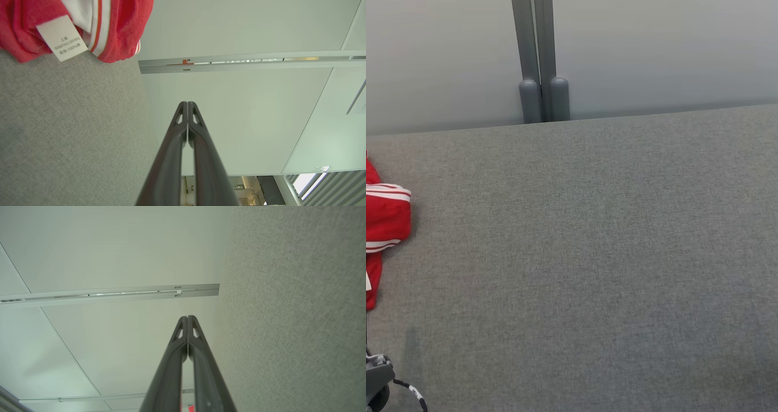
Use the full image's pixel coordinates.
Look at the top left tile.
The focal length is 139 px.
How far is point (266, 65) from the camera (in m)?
0.67
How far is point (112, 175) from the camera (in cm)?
23.9
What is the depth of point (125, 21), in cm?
15.6
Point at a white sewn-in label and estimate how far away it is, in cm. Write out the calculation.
Position in the image: (61, 38)
Opposite edges: (48, 46), (76, 29)
Apparent span = √((76 − 48)² + (46 − 29)²) = 33 px
Real span ≈ 2.7 cm
Distance = focal length × real span / apparent span = 139 × 2.7 / 33 = 11.4 cm
